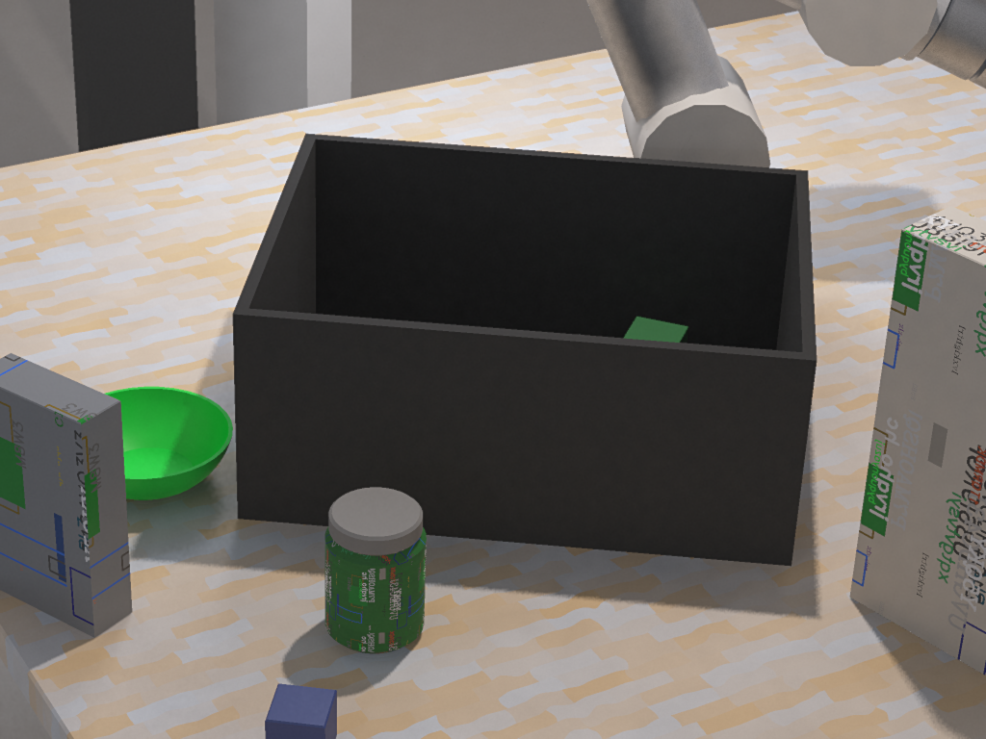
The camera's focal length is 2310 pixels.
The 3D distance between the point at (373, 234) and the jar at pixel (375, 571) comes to 1.5 feet.
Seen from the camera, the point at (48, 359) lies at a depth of 6.1 feet.
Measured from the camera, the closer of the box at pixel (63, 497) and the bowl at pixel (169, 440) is the box.
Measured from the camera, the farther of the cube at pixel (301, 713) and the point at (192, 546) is the point at (192, 546).
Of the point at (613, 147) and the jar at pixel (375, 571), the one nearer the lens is the jar at pixel (375, 571).
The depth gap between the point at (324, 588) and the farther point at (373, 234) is 0.9 feet.
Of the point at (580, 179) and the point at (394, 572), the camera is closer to the point at (394, 572).
